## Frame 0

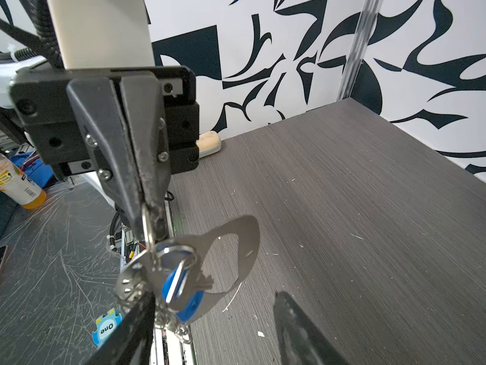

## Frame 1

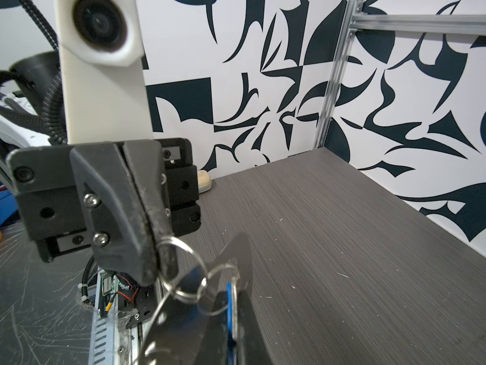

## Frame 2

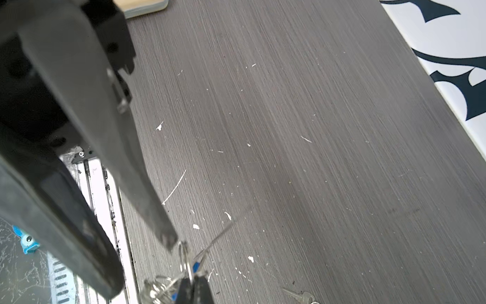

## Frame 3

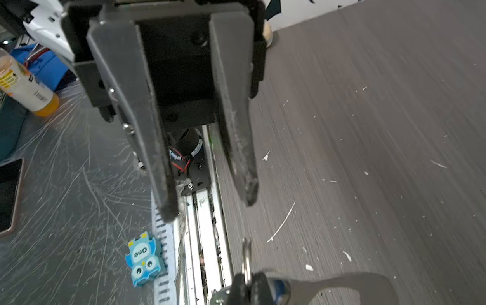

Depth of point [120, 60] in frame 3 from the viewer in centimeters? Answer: Around 10.8 cm.
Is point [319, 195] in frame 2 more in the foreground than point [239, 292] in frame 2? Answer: No.
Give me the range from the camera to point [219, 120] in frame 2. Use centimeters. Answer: Around 47.6 cm.
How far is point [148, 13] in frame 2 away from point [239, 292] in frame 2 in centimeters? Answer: Around 57.7 cm.
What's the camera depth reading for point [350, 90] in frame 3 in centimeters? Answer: Around 53.0 cm.
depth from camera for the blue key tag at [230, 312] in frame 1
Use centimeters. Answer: Around 7.7 cm.
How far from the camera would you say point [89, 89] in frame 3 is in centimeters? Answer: Around 13.3 cm.
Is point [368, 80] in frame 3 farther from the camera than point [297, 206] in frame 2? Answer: Yes.
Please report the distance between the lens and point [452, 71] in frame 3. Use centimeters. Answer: Around 50.4 cm.
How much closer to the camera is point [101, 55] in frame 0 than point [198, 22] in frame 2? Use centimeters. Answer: 42.9 cm.
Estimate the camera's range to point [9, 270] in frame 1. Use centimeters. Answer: Around 43.4 cm.
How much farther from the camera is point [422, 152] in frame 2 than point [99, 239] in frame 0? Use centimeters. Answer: 10.0 cm.
